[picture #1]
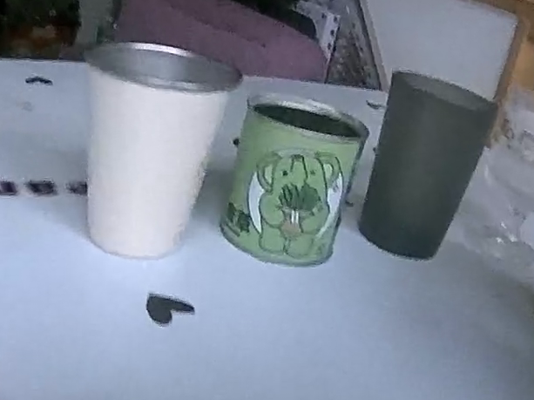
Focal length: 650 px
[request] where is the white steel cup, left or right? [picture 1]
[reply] left
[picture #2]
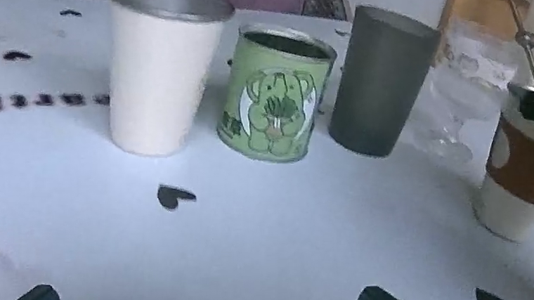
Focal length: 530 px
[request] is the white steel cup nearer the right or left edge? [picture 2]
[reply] left
